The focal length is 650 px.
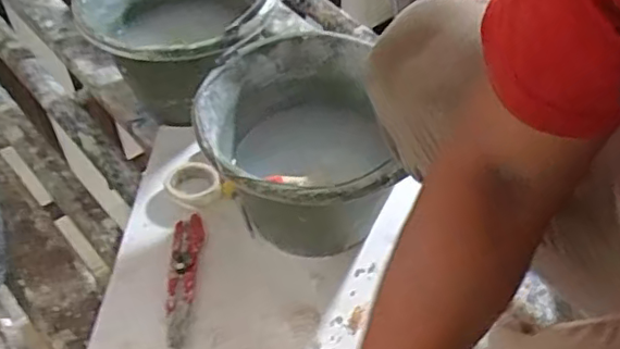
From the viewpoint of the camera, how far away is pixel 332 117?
801mm

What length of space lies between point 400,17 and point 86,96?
0.572 meters

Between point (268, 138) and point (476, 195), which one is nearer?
point (476, 195)

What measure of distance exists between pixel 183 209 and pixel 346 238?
0.198 meters

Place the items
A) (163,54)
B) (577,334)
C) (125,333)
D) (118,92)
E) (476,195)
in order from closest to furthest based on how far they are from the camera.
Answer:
(577,334) < (476,195) < (125,333) < (163,54) < (118,92)

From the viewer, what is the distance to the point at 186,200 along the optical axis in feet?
2.576

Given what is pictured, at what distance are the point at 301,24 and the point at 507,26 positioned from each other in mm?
753

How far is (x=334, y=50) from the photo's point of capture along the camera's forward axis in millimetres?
762

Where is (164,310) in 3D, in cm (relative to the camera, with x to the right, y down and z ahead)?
(-15.5, 14.5, 69.6)

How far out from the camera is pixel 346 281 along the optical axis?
0.731m

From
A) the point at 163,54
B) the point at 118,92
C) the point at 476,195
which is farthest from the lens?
the point at 118,92

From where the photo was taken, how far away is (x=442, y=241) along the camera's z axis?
1.389 ft

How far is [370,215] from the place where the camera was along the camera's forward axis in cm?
73.3

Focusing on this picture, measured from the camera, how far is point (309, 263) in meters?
0.742

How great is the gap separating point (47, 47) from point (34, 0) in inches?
4.94

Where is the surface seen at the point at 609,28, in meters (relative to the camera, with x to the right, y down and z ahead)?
(0.135, -0.065, 0.292)

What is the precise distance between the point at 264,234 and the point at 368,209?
0.122 m

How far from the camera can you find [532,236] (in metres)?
0.423

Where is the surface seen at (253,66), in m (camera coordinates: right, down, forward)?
(-0.062, -0.120, 0.741)

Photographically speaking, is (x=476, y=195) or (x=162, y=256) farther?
(x=162, y=256)

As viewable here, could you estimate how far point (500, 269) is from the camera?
1.399 ft

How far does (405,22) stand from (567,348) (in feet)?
1.030

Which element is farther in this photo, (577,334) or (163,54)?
(163,54)
